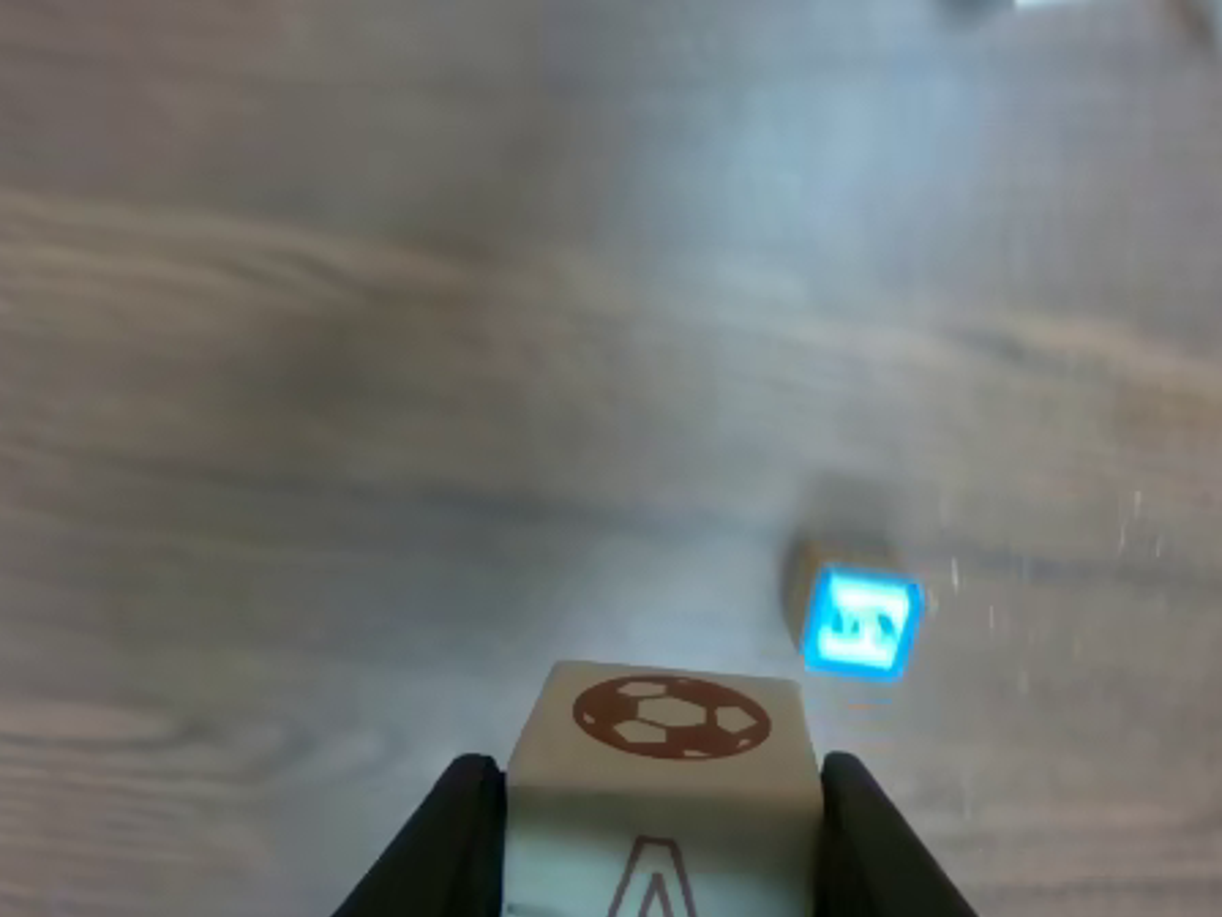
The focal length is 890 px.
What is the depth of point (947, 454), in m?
0.27
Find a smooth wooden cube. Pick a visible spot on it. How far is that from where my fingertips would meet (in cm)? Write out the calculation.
Where the fingertips would meet: at (624, 806), depth ≈ 9.5 cm
Smooth wooden cube: at (664, 765), depth ≈ 8.6 cm
Ahead = object depth − fingertip depth = 8.6 − 9.5 = -0.9 cm
Right of the fingertips ≈ 0.4 cm
Down from the fingertips ≈ -0.7 cm
Straight-line distance = √(ahead² + right² + down²) = √((-0.9)² + 0.4² + (-0.7)²) = 1.2 cm
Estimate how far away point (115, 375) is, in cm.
25.6
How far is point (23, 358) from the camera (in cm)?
25.4
